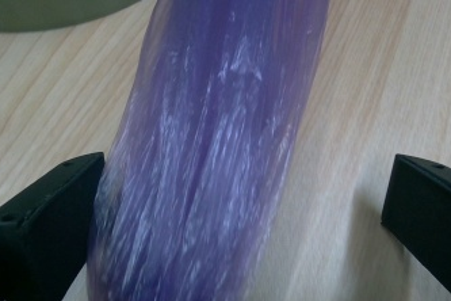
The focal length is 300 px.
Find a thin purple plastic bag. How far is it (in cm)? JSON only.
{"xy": [197, 167], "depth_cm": 8.6}
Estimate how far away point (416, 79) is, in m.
0.123
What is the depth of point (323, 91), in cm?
12.0
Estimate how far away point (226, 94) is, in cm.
9.6
